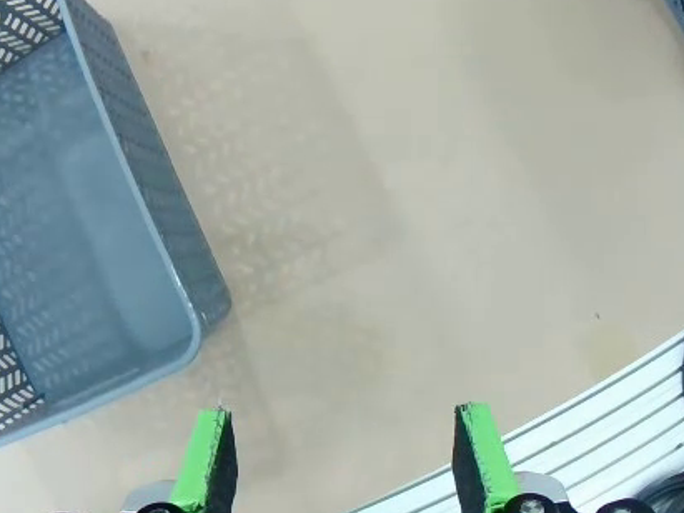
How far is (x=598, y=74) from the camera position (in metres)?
0.443

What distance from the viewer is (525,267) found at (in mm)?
455

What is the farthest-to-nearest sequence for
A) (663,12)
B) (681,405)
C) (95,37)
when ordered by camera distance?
(681,405) → (663,12) → (95,37)

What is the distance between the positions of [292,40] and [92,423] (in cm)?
36.4

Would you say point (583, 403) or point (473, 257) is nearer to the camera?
point (473, 257)

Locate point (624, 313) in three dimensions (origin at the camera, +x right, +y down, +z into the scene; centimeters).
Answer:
(23.1, 4.7, 45.3)

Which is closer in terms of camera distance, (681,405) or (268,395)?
(268,395)

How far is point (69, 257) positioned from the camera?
46.7 centimetres

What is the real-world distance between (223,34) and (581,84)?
0.954ft

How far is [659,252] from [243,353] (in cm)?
34.9

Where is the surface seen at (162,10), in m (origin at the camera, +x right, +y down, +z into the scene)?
(-0.149, -0.204, 0.457)

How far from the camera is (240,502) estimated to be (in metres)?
0.476

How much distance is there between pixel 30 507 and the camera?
19.24 inches

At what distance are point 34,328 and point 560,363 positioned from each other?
44.2 cm

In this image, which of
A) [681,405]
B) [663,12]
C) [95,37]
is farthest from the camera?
[681,405]

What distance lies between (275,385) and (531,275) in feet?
0.720

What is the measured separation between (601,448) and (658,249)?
0.882ft

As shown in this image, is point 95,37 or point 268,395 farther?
point 268,395

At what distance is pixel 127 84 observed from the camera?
16.70 inches

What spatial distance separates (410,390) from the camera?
1.523ft

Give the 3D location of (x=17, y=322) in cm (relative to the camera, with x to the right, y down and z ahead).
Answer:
(-28.4, 5.9, 47.3)

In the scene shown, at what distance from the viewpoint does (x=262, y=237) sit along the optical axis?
0.463 meters

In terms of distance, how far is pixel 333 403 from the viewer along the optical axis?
1.534 ft
